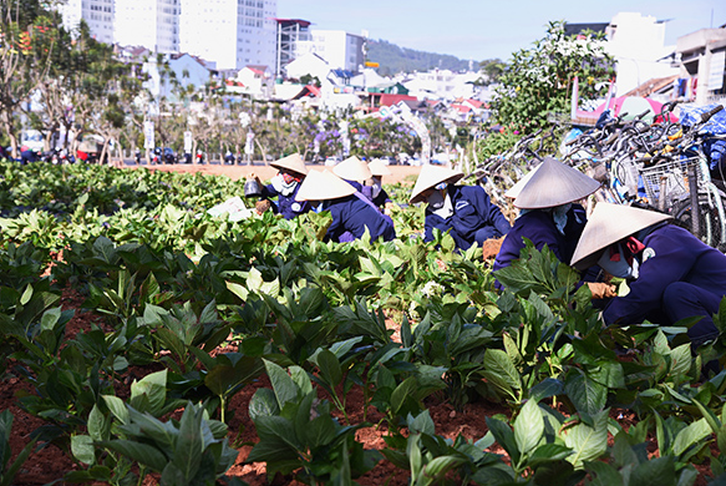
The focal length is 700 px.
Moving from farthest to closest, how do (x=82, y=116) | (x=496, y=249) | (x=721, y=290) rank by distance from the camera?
1. (x=82, y=116)
2. (x=496, y=249)
3. (x=721, y=290)

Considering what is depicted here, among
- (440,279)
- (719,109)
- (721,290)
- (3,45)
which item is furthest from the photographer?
(3,45)

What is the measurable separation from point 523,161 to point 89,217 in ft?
19.9

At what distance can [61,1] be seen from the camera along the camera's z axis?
94.4 ft

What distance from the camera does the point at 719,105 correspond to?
21.8 ft

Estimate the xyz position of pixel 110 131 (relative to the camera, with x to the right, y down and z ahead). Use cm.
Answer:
(-1438, -634, 3966)

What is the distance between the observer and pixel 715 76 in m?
35.5

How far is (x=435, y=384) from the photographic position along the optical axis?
2.25 m

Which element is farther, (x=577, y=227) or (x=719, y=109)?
(x=719, y=109)

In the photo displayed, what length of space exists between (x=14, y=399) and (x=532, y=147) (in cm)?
1013

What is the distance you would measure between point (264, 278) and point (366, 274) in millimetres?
537

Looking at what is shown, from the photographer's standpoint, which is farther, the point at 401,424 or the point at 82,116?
the point at 82,116

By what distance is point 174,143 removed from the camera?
5814 cm

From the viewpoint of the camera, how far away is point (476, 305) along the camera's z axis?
10.9 ft

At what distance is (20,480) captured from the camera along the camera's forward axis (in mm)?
2096

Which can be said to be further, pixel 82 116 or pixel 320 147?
pixel 320 147

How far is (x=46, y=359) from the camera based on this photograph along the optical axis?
8.30 ft

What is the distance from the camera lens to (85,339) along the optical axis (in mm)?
2508

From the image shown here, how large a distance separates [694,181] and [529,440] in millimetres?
5367

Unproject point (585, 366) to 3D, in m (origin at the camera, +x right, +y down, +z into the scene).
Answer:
(0.71, 0.40, 2.22)

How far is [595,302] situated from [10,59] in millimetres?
27194

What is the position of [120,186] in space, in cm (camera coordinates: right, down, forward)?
(-353, -82, 1013)

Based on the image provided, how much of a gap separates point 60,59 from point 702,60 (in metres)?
32.0
